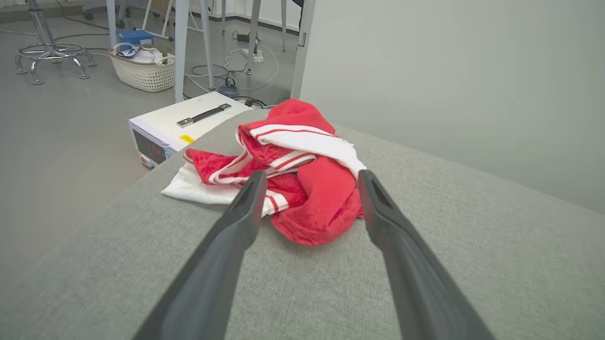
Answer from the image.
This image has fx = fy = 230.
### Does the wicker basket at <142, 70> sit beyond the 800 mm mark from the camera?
Yes.

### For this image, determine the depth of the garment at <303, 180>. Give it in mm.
I'd say 215 mm.

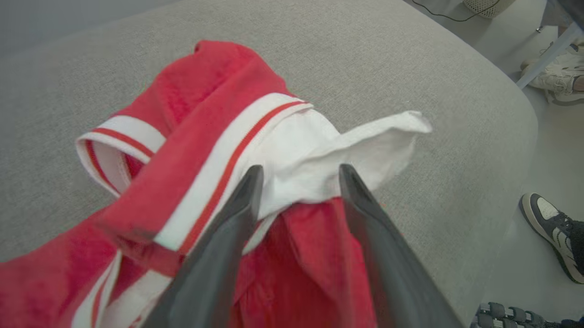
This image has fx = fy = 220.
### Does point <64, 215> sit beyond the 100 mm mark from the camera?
Yes.

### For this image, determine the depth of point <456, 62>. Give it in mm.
I'd say 356 mm.

